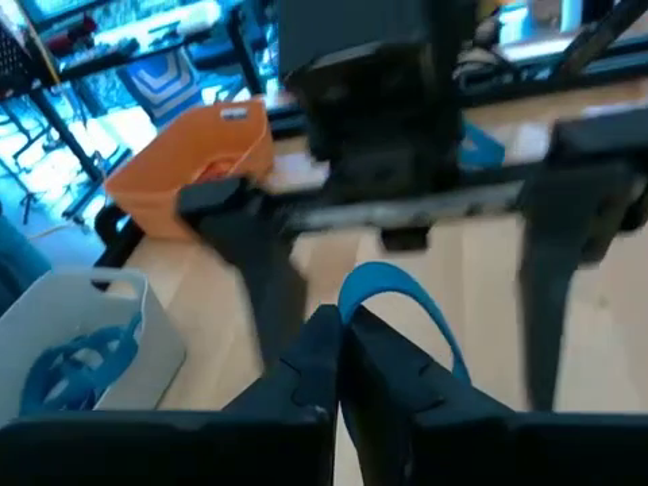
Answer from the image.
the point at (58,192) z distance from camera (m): 2.997
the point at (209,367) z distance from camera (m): 0.353
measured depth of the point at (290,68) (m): 0.133
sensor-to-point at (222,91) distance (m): 3.097
